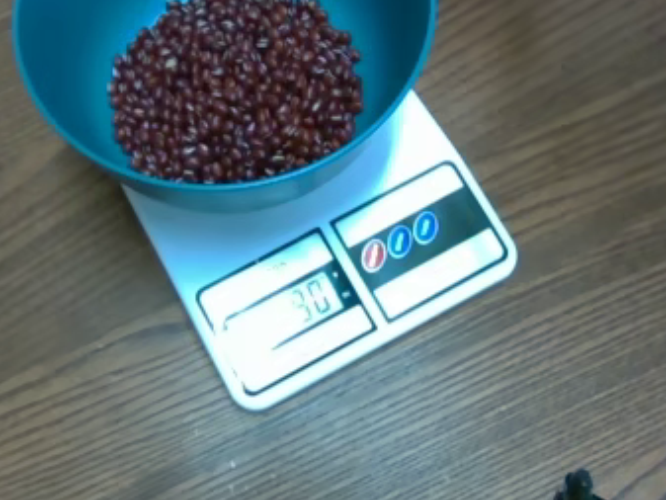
Guess how far the spot at pixel (x=346, y=113) is from the lens.
Its depth is about 30.3 cm.
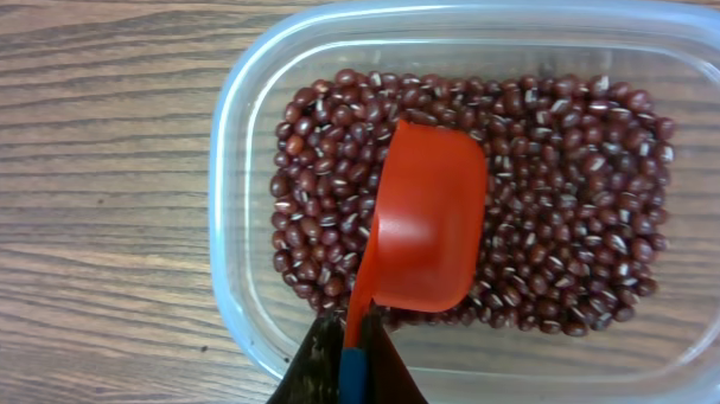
Guess how far the spot at pixel (x=159, y=170) is from the lens.
Its depth is about 18.7 cm.
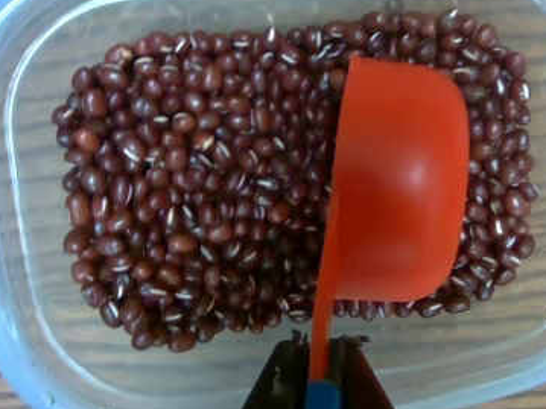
Guess how far the spot at pixel (x=117, y=295) is from the lens.
Its depth is about 14.3 cm.
